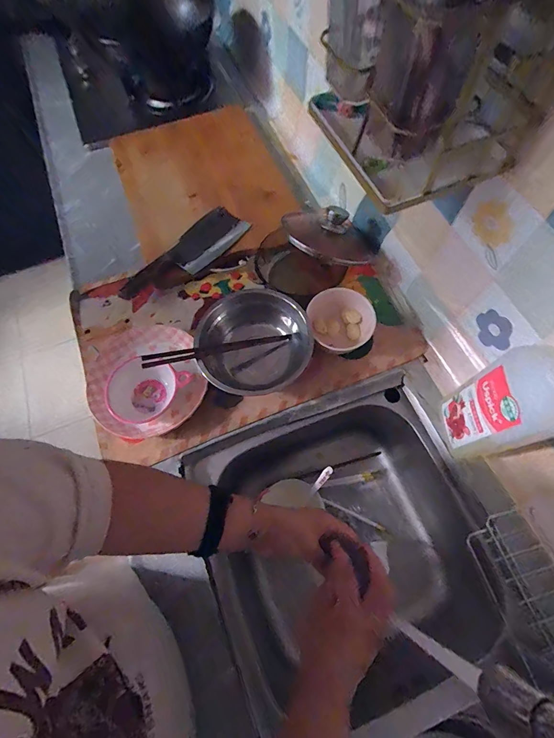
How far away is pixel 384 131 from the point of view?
32.9cm

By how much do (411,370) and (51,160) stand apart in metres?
0.897

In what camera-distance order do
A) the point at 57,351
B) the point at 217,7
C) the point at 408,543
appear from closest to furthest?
the point at 408,543, the point at 217,7, the point at 57,351

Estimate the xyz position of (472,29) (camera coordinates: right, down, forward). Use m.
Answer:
(0.148, -0.256, 0.259)

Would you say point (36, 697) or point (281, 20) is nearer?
point (36, 697)

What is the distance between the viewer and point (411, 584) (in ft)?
2.151

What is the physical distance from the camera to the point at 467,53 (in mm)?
271

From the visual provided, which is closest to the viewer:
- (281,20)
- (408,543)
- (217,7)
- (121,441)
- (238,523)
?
(238,523)

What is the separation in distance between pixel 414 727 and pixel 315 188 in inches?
36.66

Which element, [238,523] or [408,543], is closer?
[238,523]

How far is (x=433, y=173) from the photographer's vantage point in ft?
1.162

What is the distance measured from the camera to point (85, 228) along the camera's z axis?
73.0 cm

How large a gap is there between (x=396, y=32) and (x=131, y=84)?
2.693 ft

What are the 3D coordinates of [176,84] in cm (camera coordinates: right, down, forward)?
(-26.2, -74.3, 89.8)

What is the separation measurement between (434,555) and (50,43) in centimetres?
145.4

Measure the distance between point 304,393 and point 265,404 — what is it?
0.068 m

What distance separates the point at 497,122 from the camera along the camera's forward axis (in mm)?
328

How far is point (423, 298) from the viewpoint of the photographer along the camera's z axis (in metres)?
0.597

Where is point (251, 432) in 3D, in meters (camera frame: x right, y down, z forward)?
(-0.043, 0.108, 0.581)

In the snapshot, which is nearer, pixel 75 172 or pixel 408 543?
pixel 408 543

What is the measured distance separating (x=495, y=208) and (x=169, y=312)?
532 millimetres

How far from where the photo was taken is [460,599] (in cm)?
61.3

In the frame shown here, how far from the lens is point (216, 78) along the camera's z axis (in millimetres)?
945
